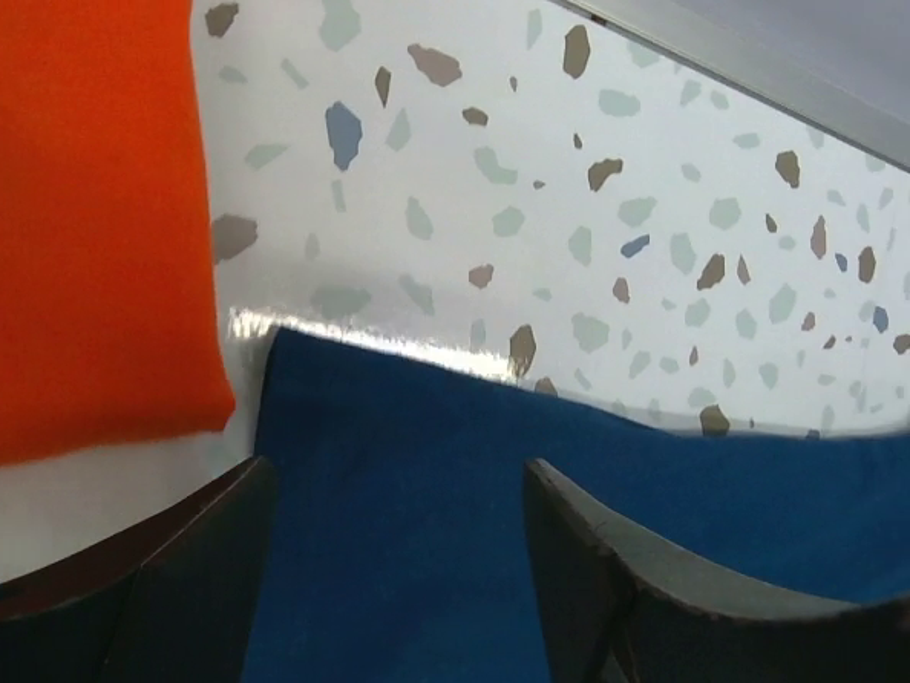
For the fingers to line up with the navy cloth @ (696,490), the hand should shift 13 cm right.
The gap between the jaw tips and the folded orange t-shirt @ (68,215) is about 9 cm.
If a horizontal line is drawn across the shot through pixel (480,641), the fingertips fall above it.
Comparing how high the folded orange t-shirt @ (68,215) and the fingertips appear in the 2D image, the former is higher.
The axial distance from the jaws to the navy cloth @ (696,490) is 6 cm.
